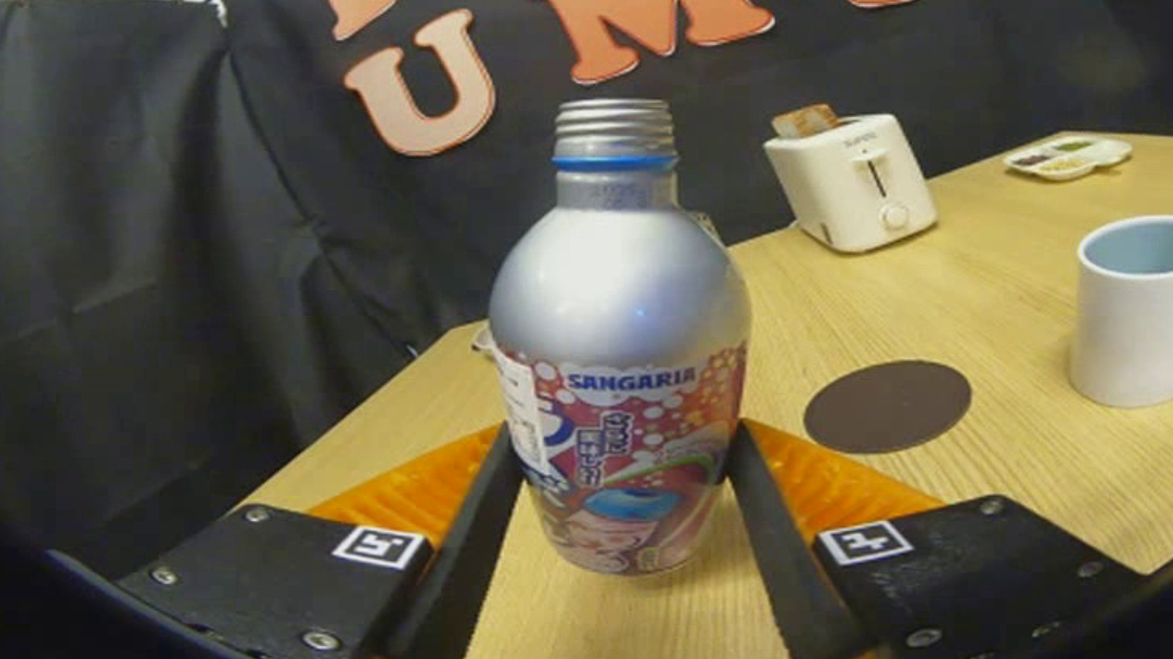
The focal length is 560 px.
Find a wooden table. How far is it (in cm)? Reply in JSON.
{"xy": [1013, 291], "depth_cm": 26.2}
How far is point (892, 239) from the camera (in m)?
0.441
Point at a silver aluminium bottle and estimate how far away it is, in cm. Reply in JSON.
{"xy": [620, 323], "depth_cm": 10.2}
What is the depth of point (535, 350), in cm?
10.9
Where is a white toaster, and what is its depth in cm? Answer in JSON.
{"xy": [852, 181], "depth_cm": 44.0}
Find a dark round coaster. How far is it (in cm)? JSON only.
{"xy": [888, 406], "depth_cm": 22.1}
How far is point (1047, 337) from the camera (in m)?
0.201
